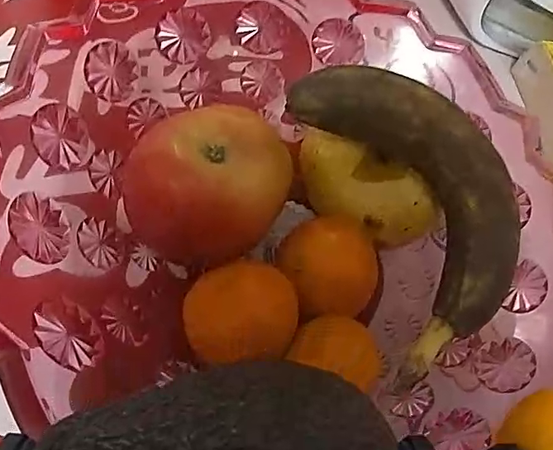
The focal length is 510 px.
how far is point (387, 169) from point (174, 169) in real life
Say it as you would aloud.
nine centimetres
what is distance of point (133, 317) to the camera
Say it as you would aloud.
nineteen centimetres
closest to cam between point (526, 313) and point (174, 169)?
point (174, 169)
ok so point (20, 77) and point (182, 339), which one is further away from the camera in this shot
point (182, 339)
